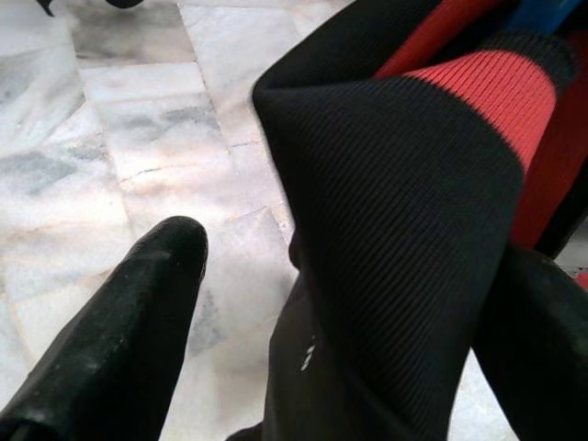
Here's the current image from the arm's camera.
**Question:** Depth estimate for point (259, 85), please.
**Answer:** approximately 79 mm

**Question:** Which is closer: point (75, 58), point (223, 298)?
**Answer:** point (223, 298)

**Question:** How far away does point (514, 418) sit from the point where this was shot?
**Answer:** approximately 69 mm

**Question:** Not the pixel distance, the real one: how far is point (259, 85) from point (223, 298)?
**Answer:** approximately 771 mm

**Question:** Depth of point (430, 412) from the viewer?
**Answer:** approximately 60 mm

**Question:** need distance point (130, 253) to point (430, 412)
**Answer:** approximately 65 mm

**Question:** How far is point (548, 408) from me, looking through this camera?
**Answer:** approximately 62 mm

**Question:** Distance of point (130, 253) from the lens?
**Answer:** approximately 79 mm

